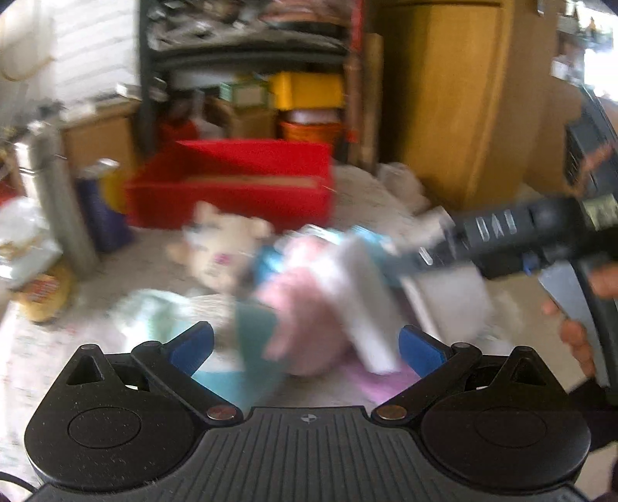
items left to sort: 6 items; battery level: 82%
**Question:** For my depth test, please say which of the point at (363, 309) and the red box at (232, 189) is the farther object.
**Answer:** the red box

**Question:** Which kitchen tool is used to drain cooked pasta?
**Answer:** A colander

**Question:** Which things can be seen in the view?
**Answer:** Gripper, plush toy, red box, crumpled colourful items, shelf, wooden cabinet

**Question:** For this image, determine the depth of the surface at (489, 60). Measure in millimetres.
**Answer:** 474mm

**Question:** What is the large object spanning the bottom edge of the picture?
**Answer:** A black gripper with blue-tipped fingers

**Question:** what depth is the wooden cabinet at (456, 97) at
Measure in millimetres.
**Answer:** 623mm

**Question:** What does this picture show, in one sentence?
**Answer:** A robot gripper reaches over a cluttered table holding a plush toy, crumpled colourful items and a red box, with shelves and a wooden cabinet behind.

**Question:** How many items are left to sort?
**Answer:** There are 6 items left to sort.

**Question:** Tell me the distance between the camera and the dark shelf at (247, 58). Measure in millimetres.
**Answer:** 570mm

